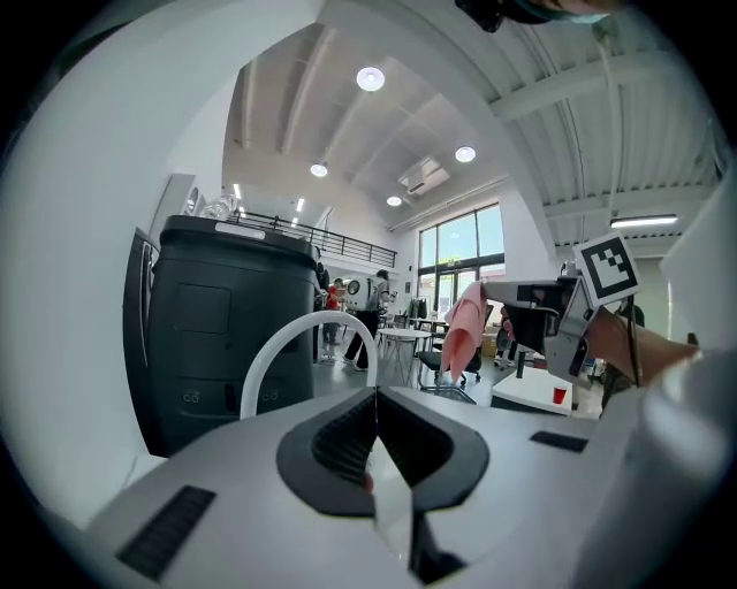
Input: What's the as-the-crow-flies distance from the spot at pixel (303, 194) to the faucet seen at (309, 323)? Round it.
Output: 6.0 metres
Input: is the faucet seen at (309, 323) further away than 0.1 metres from cam
(yes/no)
Output: yes
Input: So how far away from us is the spot at pixel (508, 372) in this picture? Round it.
Output: 2.2 metres
Input: between the spot at pixel (491, 166) and the spot at pixel (303, 194) which is further from camera
Output: the spot at pixel (303, 194)
Input: Given the spot at pixel (363, 262) and the spot at pixel (507, 222), return the one closer to the camera.
Output: the spot at pixel (507, 222)
